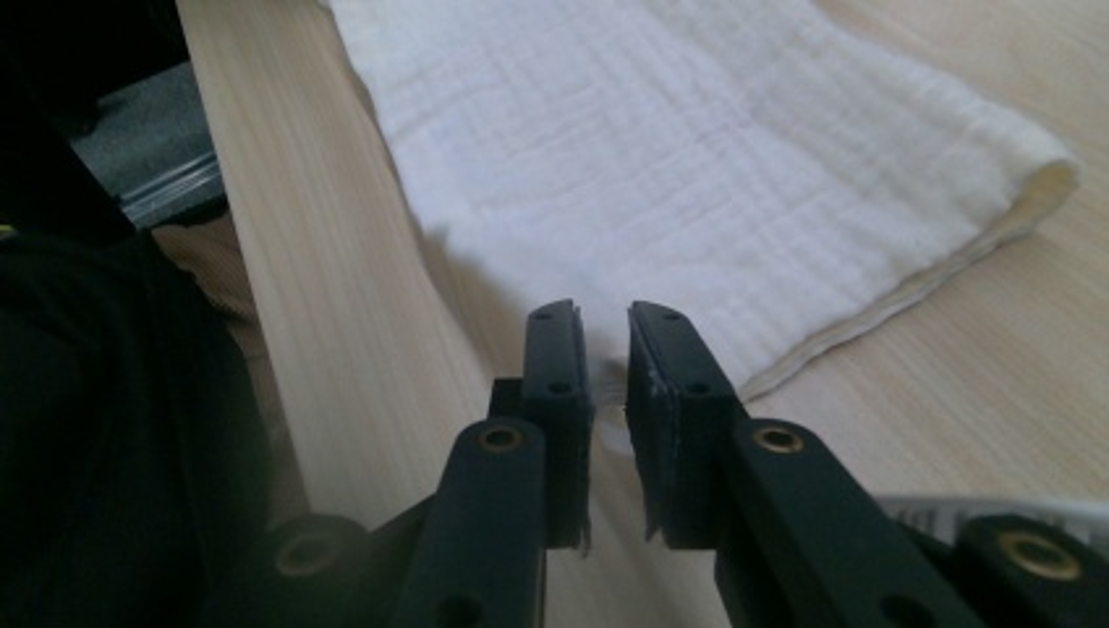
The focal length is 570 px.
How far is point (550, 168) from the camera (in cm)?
18.2
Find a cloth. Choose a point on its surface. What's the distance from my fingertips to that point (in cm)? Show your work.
Where the fingertips would meet: pixel (598, 346), depth ≈ 11.2 cm
Cloth: pixel (707, 145), depth ≈ 17.7 cm
Forward = object depth − fingertip depth = 17.7 − 11.2 = 6.5 cm
Right of the fingertips ≈ 3.9 cm
Down from the fingertips ≈ -5.9 cm
Straight-line distance = √(forward² + right² + down²) = √(6.5² + 3.9² + (-5.9)²) = 9.6 cm
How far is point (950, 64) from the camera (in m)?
0.178
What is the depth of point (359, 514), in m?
0.137
